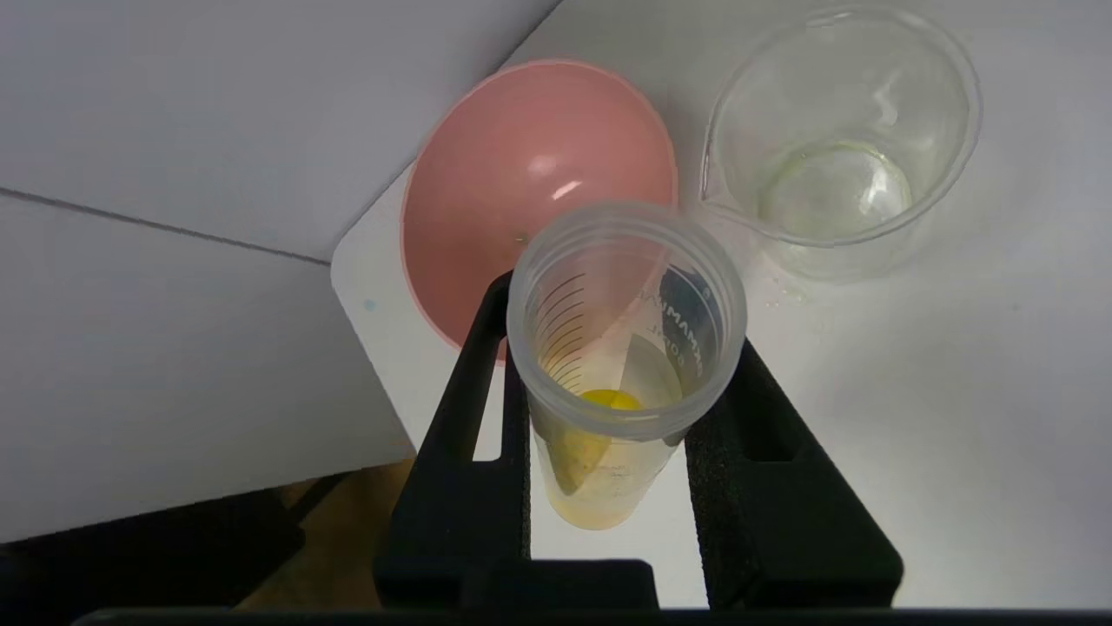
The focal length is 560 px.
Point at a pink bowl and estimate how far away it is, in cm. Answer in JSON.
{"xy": [550, 144], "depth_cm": 32.0}
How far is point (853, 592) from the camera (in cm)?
6.3
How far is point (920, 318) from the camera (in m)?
0.262
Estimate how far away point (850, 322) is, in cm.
27.5
